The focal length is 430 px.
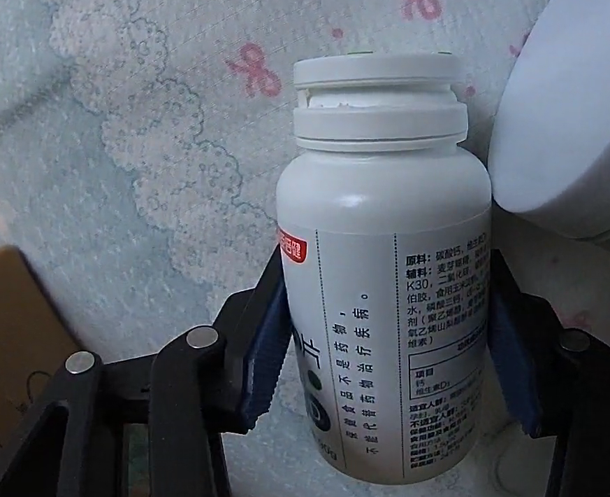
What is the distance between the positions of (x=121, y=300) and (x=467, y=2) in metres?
0.147

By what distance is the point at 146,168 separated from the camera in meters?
0.125

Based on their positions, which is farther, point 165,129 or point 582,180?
point 165,129

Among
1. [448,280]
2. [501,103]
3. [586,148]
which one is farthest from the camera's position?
[501,103]

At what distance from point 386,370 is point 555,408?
35 millimetres

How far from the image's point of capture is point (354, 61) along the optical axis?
7.3 cm

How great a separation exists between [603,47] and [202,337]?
9.5 cm

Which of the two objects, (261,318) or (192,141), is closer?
(261,318)

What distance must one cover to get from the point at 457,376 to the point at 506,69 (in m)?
0.080

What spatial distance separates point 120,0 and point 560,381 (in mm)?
148

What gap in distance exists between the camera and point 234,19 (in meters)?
0.104

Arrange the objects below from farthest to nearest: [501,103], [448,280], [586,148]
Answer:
[501,103] → [448,280] → [586,148]

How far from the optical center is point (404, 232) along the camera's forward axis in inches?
2.97

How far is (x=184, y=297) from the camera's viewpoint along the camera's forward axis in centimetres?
14.0

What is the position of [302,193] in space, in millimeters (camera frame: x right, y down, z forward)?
(-1, -11, 83)

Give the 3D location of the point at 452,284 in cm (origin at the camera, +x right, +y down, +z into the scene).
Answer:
(2.8, 0.8, 8.1)

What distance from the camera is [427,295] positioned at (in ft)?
0.263

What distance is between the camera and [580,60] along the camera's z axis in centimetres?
6.4

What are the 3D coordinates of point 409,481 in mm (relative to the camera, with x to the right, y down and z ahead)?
(23, 64, 101)

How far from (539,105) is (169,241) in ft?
0.367

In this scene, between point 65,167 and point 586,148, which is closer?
point 586,148

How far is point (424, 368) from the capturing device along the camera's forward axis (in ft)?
0.281

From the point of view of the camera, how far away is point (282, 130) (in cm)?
11.4
